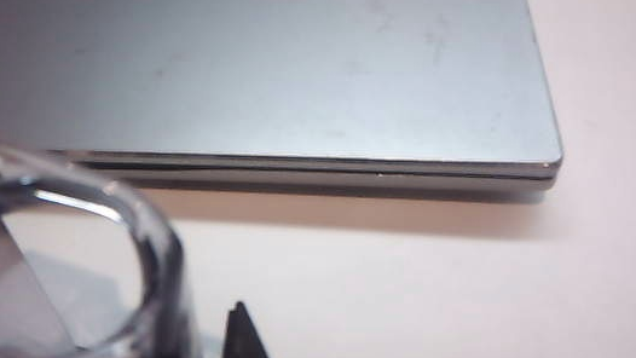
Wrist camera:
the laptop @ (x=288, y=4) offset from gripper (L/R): 1.8 cm to the right
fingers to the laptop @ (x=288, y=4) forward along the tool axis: 13.1 cm
